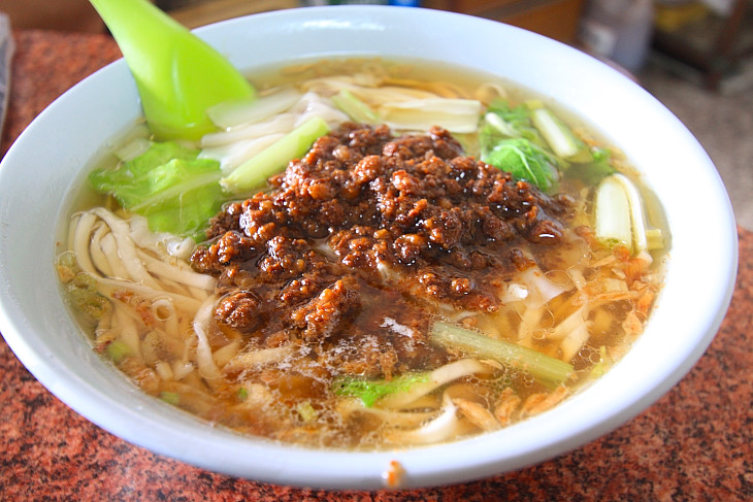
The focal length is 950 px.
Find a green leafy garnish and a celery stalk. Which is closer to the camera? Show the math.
Green leafy garnish: pixel (166, 188), depth: about 28.9 cm
Celery stalk: pixel (501, 353), depth: about 25.5 cm
Compare the depths: 25.5 < 28.9
Closer to the camera: celery stalk
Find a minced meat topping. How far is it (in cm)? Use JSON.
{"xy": [374, 244], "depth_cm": 27.3}
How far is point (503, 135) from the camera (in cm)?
32.2
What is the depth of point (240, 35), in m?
0.329
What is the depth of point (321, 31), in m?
0.335
